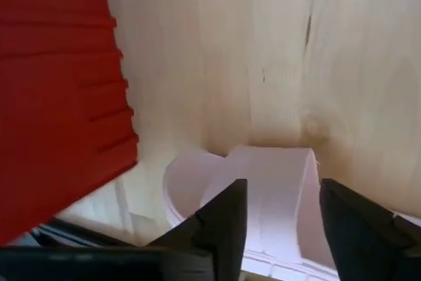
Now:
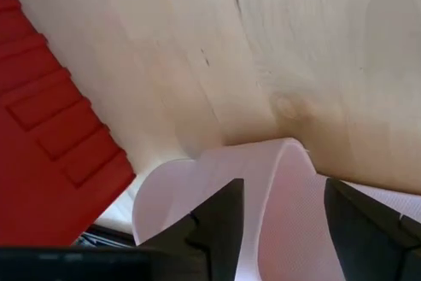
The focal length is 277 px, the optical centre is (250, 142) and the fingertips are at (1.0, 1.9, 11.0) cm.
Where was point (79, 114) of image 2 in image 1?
[115, 91]
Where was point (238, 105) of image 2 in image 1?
[274, 117]
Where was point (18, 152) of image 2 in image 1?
[67, 104]
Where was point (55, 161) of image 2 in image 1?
[92, 122]
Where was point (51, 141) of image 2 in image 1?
[90, 106]
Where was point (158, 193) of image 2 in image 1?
[188, 174]
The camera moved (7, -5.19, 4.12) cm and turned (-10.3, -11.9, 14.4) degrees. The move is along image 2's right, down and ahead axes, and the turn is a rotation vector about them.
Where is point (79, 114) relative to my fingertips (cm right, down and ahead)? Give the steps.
Same point in image 1: (115, 91)
Lens distortion: small
Corrected for the turn = (115, 91) rotated by (10.3, 11.9, -14.4) degrees = (163, 71)
Shift in x = 163 - 79 = 84 px
Pixels from centre = 163 - 250 = -87 px
Depth = (focal length * move right - pixels from centre * move ahead) / shift = (277 * 7 - (-87) * 4.12) / 84 = (1939 - (-358.44)) / 84 = 2297.44 / 84 = 27.4 cm
Right of the camera ≈ -17.1 cm
Down from the camera ≈ -2.8 cm
Offset = (right, down, depth) - fingertips = (-17.1, -2.8, 27.4) - (1.0, 1.9, 11.0) = (-18.1, -4.7, 16.4) cm
Is that point where the fingertips would close? no
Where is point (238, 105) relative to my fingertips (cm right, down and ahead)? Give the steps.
Same point in image 1: (274, 117)
Lens distortion: small
Corrected for the turn = (274, 117) rotated by (10.3, 11.9, -14.4) degrees = (321, 50)
Shift in x = 321 - 238 = 83 px
Pixels from centre = 321 - 250 = 71 px
Depth = (focal length * move right - pixels from centre * move ahead) / shift = (277 * 7 - 71 * 4.12) / 83 = (1939 - 292.52) / 83 = 1646.48 / 83 = 19.8 cm
Right of the camera = (x - centre x) * depth / focal length = (238 - 250) * 19.8 / 277 = -0.9 cm
Down from the camera = (y - centre y) * depth / focal length = (105 - 142) * 19.8 / 277 = -2.6 cm
Offset = (right, down, depth) - fingertips = (-0.9, -2.6, 19.8) - (1.0, 1.9, 11.0) = (-1.9, -4.5, 8.8) cm
Is that point where the fingertips would close? no
